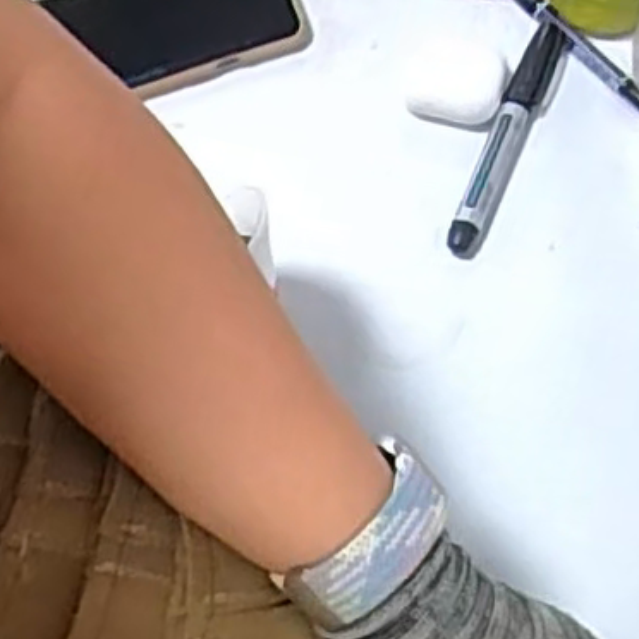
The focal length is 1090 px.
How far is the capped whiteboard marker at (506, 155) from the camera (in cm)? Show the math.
Edges: (557, 29), (453, 256)
Actual size parallel to the image plane ≈ 12.9 cm
Apparent size = √((557 − 453)² + (256 − 29)²) = 250 px
Distance = focal length × actual size / apparent size = 1090 × 12.9 / 250 = 56.2 cm
